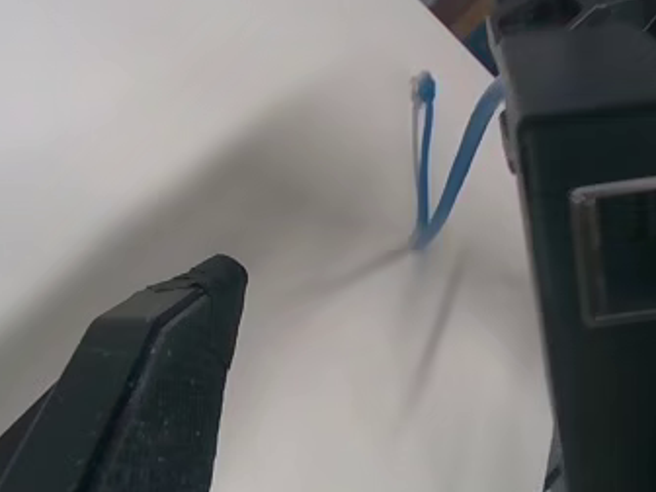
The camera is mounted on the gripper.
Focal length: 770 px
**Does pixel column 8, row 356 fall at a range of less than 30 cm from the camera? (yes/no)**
Yes

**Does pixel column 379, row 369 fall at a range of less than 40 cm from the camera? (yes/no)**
Yes

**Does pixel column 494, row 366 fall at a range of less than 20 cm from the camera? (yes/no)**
No

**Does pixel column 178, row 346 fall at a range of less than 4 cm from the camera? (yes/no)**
No

